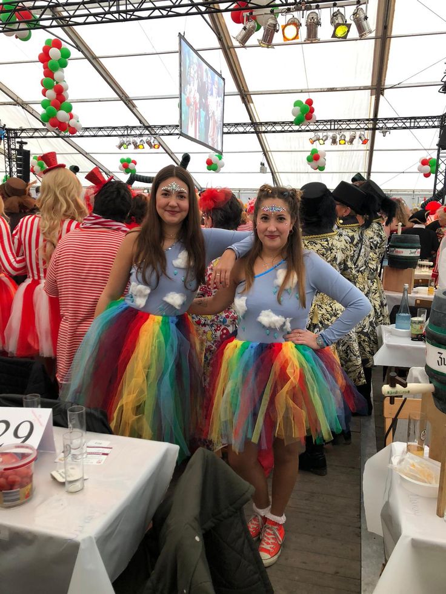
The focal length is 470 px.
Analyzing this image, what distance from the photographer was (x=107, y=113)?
1377cm

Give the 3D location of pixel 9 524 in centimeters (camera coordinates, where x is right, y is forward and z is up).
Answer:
(-53, 116, -57)

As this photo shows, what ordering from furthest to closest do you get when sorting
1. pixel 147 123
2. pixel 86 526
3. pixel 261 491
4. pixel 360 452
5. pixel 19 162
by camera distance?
pixel 147 123
pixel 19 162
pixel 360 452
pixel 261 491
pixel 86 526

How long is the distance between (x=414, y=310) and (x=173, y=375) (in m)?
3.15

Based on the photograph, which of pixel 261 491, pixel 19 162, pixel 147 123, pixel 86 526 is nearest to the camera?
pixel 86 526

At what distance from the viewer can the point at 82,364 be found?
216 cm

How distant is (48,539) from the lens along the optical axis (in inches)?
44.3

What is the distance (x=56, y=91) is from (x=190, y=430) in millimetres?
7907

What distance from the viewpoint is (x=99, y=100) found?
42.8ft

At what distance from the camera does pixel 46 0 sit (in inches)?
267

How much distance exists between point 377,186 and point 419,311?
1100 mm

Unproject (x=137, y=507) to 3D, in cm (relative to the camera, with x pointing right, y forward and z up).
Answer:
(-24, 133, -60)

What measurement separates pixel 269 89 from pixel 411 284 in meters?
8.85

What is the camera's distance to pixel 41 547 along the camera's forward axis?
1.14 meters

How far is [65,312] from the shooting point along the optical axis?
8.70 feet

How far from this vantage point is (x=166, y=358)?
210 cm

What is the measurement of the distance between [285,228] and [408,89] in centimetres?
1139

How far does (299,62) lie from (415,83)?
2.95 m

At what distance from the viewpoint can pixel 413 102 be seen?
12.0m

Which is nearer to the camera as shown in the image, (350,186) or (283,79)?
(350,186)

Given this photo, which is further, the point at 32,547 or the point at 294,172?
the point at 294,172

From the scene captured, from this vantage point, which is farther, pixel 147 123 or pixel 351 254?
pixel 147 123

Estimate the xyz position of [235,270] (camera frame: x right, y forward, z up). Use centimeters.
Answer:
(6, 214, 12)
